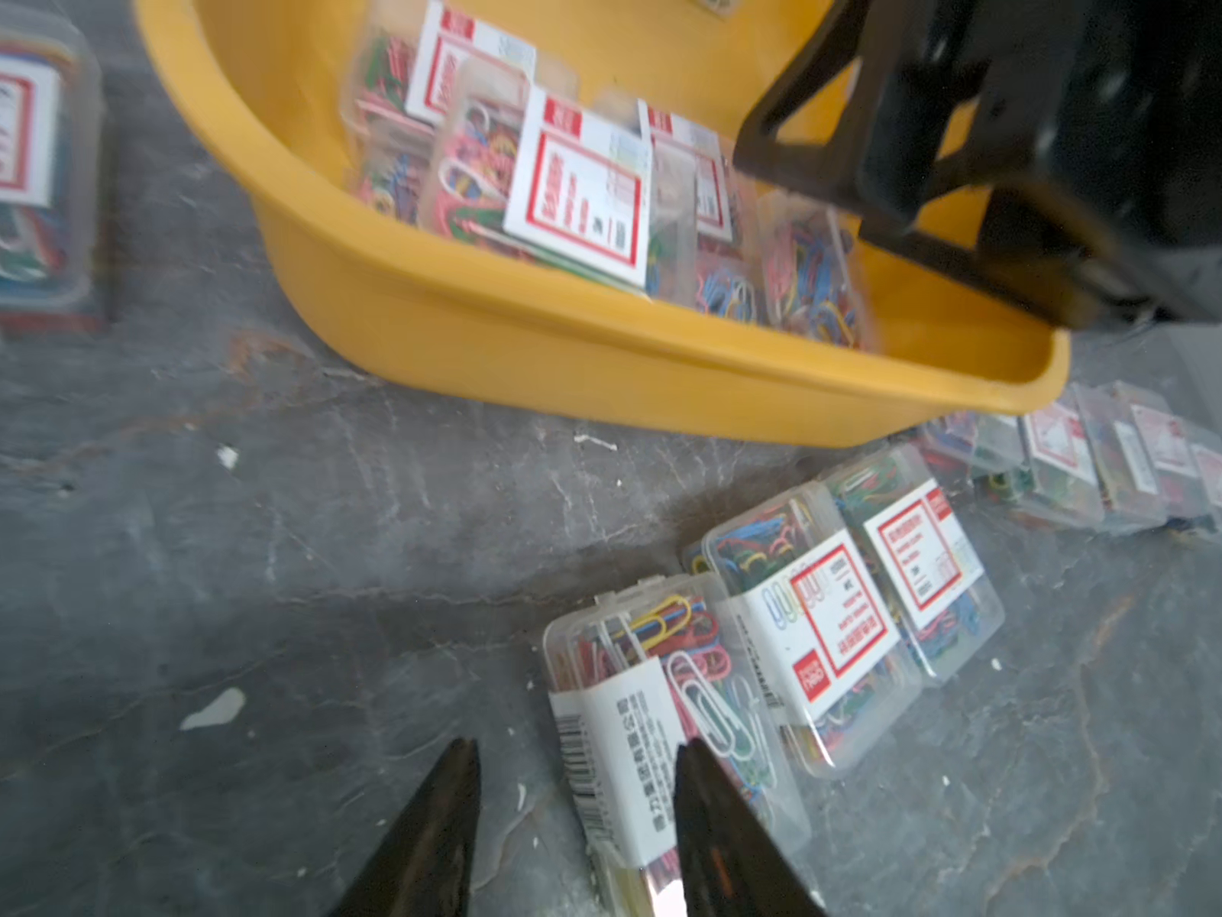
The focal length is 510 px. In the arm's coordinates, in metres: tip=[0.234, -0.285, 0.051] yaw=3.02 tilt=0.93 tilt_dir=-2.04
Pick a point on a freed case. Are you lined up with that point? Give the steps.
Freed case: at (652, 698)
Going straight down, the gripper lands at: (510, 734)
Offset right in the image ≈ 0.027 m
Offset up in the image ≈ 0.008 m
Image right, in the arm's axes = (cos(yaw), sin(yaw)) = (cos(3.02), sin(3.02)) = (-0.993, 0.121)
Image up, in the arm's axes = (-sin(yaw), cos(yaw)) = (-0.121, -0.993)
Move = offset right × image right + offset up × image up = 0.027 × (-0.993, 0.121) + 0.008 × (-0.121, -0.993) = (-0.028, -0.005) m
Target = tip + move = (0.234, -0.285) + (-0.028, -0.005) = (0.206, -0.290) m
Distance to move = √((-0.028)² + (-0.005)²) = 0.028 m
Lined up (within 0.02 m)? 0.028 ≥ 0.02, so no
